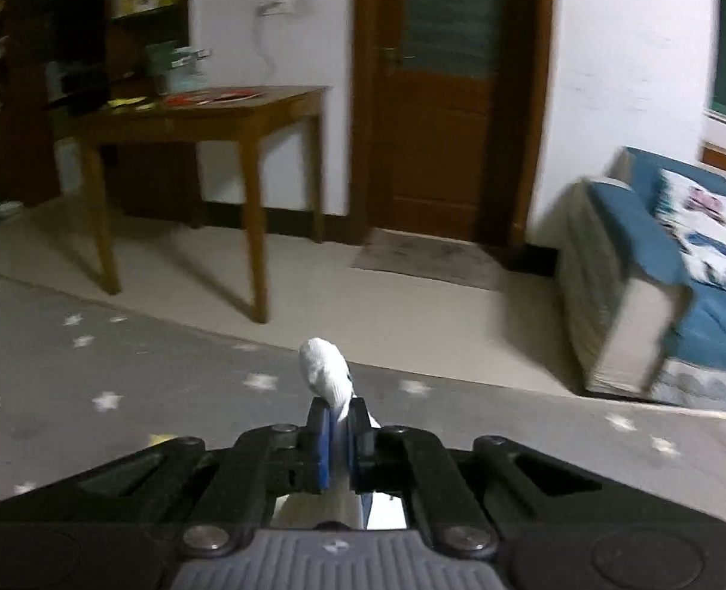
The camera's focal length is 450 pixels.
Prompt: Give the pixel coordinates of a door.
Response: column 450, row 66

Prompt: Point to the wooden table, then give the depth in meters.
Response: column 217, row 126, 1.25 meters

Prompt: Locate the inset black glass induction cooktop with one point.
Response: I don't see any inset black glass induction cooktop in this image.

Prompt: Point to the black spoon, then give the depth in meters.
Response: I can't see the black spoon here.

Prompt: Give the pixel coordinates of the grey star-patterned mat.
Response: column 97, row 365

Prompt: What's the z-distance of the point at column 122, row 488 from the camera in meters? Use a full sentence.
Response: The picture puts the point at column 122, row 488 at a depth of 0.07 meters.

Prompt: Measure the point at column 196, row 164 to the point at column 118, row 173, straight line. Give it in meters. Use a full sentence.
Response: A straight line from the point at column 196, row 164 to the point at column 118, row 173 would be 0.63 meters long.

